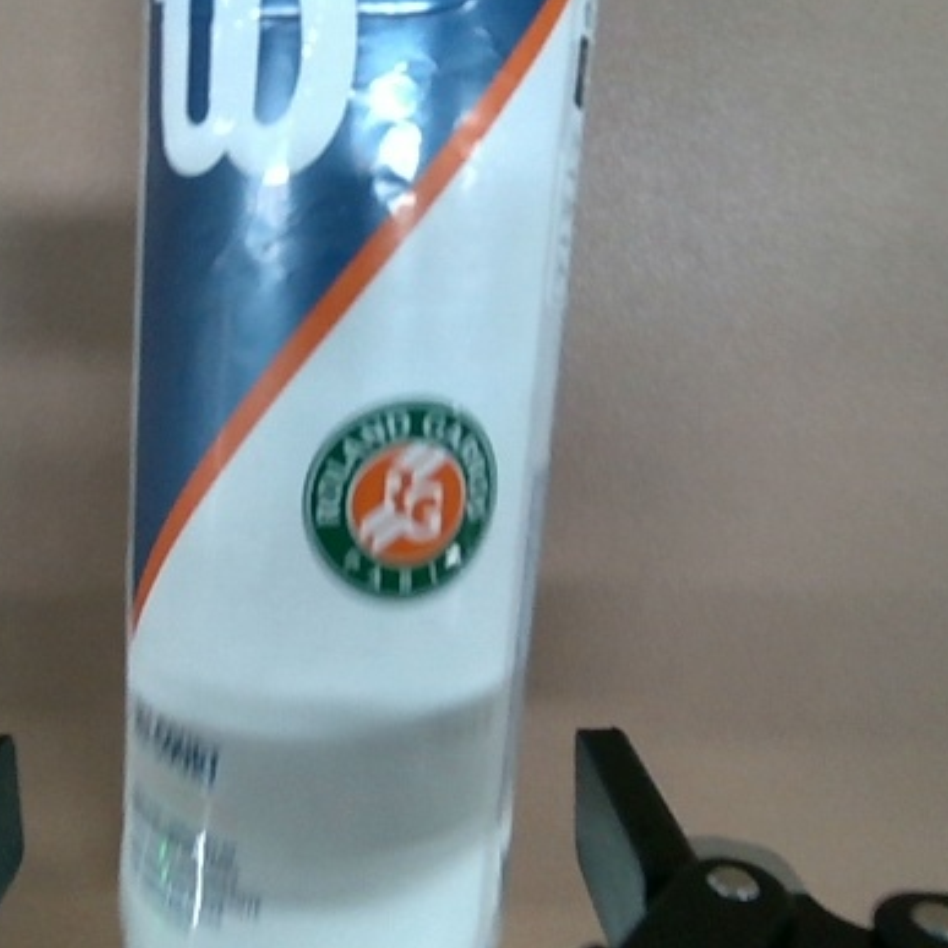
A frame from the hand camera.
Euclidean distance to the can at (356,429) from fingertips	0.065 m
